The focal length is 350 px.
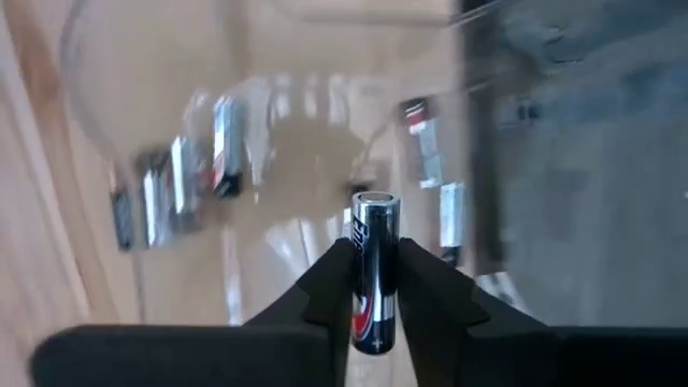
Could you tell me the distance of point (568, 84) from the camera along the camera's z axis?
0.723ft

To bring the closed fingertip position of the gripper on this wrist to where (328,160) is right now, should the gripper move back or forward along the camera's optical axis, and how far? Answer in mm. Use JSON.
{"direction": "forward", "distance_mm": 97}

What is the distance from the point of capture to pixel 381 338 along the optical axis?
9.4 centimetres

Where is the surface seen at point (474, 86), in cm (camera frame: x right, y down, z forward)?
(7.8, -6.7, 21.1)

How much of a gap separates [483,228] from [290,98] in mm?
146

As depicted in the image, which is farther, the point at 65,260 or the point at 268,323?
the point at 65,260

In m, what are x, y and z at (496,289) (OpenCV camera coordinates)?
(0.102, 0.064, 0.236)

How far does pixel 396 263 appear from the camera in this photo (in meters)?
0.09

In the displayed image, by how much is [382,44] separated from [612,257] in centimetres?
22.2

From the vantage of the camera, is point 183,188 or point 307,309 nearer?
point 307,309

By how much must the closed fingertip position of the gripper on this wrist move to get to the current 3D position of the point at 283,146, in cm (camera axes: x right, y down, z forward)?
(-4.6, -4.8, 9.1)

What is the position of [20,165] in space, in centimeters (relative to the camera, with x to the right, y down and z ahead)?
(-17.3, -1.7, 18.3)

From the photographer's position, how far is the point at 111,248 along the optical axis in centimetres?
19.7

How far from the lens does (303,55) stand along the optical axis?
194mm

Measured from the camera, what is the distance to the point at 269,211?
0.675ft

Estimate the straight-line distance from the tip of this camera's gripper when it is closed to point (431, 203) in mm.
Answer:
119

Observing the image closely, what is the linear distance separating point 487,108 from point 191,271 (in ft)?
0.67

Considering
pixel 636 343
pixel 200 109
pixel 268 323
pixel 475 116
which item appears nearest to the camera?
pixel 636 343

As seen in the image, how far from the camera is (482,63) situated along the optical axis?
21.0cm

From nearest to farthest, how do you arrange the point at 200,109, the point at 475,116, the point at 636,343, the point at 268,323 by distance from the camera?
the point at 636,343 → the point at 268,323 → the point at 200,109 → the point at 475,116

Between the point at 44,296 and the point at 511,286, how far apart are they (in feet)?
0.95

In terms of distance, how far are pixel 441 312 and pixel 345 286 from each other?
2.1 cm

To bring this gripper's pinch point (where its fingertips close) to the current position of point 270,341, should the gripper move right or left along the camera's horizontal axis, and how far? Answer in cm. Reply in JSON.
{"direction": "left", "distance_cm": 1.8}

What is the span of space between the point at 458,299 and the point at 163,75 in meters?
0.19

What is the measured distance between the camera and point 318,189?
0.21 m

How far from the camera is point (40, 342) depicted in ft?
0.65

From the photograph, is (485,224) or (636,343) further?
(485,224)
